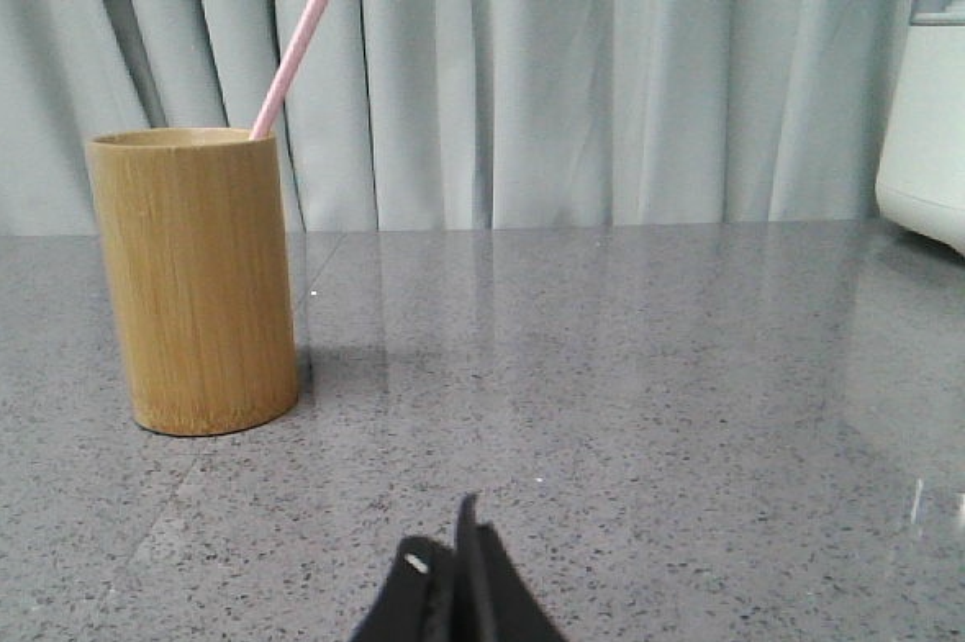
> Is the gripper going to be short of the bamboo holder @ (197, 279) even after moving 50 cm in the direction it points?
No
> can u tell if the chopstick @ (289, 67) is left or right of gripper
left
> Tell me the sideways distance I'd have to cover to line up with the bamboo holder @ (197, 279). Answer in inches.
4.2 to the left
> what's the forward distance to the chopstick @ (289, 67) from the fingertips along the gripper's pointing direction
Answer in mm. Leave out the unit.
294
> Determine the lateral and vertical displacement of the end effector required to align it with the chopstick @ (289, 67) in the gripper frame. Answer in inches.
2.8 to the left, 2.8 up
